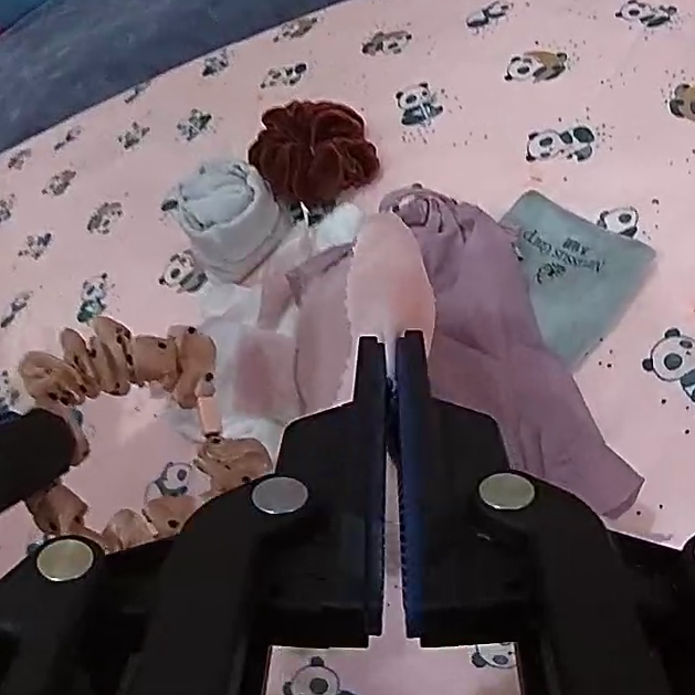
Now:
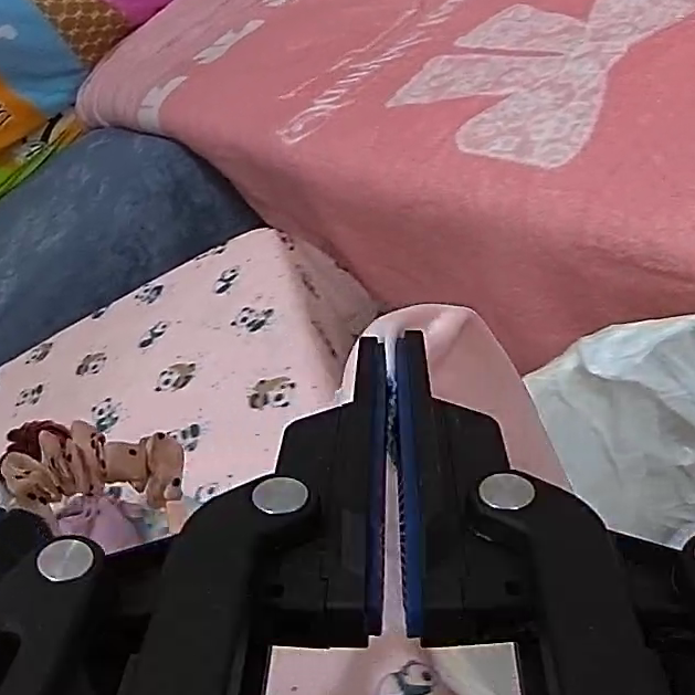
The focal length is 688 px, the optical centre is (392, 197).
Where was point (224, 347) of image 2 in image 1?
[610, 39]
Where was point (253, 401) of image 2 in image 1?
[673, 106]
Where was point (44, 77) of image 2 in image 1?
out of view
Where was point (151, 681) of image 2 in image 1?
on the gripper
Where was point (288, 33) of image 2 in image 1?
out of view
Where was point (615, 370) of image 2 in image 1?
out of view
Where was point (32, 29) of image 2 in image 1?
out of view
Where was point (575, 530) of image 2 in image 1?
on the gripper
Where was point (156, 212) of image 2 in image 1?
out of view
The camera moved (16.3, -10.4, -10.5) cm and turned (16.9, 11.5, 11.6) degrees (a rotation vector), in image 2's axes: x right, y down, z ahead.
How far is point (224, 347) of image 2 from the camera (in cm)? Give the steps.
Same point in image 1: (610, 39)
Lens distortion: too large to triangulate
Estimated depth ~ 49.8 cm
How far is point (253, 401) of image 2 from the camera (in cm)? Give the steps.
Same point in image 1: (673, 106)
Lens distortion: too large to triangulate
Estimated depth ~ 43.9 cm
